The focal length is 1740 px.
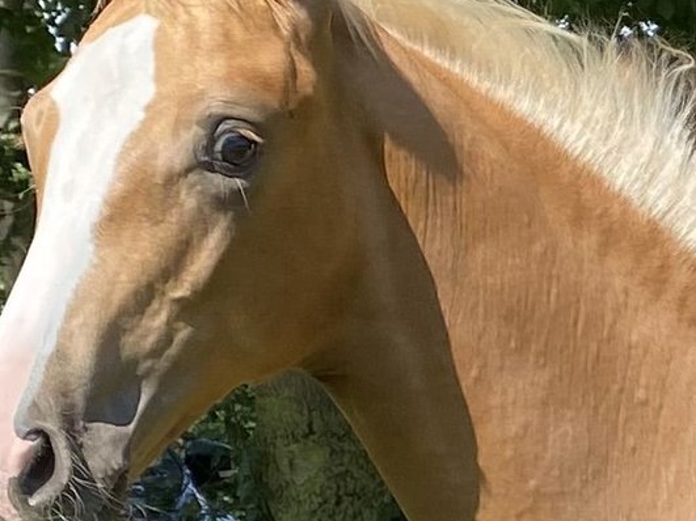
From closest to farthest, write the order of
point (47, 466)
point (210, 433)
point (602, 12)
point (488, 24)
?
1. point (47, 466)
2. point (488, 24)
3. point (602, 12)
4. point (210, 433)

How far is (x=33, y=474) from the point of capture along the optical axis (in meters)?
2.23

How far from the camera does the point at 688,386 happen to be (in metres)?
2.54

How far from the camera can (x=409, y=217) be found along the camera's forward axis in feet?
8.46

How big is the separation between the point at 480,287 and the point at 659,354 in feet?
0.93

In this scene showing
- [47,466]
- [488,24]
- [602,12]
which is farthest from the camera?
[602,12]

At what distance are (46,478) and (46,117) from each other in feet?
1.79

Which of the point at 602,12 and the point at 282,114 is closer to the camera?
the point at 282,114

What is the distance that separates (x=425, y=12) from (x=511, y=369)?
621 millimetres

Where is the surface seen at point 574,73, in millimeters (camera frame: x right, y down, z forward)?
(361, -297, 2764)

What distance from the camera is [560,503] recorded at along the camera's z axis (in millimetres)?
2504

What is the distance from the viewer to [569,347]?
2.55 metres

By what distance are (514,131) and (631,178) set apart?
19 cm

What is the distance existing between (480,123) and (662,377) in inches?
18.7

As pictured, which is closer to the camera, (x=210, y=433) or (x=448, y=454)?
(x=448, y=454)

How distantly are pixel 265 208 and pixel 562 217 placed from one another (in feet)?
1.54

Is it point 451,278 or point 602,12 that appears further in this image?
point 602,12

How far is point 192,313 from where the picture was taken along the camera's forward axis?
2397mm

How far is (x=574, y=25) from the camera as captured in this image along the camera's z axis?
5339 mm

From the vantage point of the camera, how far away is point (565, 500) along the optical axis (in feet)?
8.21

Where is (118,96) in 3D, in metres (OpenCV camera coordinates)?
(-0.31, -0.23, 2.40)

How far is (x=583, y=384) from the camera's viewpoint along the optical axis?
100.0 inches

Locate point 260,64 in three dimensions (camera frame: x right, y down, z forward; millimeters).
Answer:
(-123, -275, 2450)
